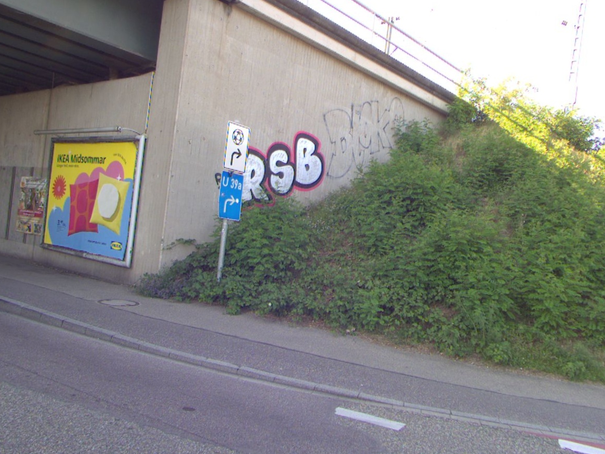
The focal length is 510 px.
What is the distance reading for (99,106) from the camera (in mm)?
12276

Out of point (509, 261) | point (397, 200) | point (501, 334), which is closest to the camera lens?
point (501, 334)

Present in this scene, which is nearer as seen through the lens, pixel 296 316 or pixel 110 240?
pixel 296 316

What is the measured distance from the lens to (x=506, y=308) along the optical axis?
26.7ft

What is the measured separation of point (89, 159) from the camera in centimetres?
1216

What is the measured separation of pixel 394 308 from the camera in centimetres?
881

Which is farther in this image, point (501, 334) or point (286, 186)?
point (286, 186)

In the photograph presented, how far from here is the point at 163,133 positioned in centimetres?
1071

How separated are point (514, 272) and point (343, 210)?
16.8ft

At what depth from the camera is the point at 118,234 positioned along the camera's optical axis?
11227 millimetres

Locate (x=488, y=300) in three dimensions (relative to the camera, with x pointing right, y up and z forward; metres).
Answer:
(3.02, -1.15, 8.27)

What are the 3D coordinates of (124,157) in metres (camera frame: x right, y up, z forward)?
(-3.92, 1.46, 11.34)

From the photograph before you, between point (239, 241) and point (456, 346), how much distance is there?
479 cm

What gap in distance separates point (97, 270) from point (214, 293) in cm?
395

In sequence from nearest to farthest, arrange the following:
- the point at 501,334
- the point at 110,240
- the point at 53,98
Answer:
1. the point at 501,334
2. the point at 110,240
3. the point at 53,98

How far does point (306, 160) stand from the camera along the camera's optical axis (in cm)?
1326

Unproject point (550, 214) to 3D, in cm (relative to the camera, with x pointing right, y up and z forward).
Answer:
(506, 23, 1053)

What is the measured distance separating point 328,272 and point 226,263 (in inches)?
97.1

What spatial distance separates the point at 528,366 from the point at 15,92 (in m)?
16.9

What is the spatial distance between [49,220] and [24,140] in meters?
2.90

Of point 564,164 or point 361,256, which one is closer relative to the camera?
point 361,256

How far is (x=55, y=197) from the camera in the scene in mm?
12915

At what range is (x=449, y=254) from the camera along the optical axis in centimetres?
900
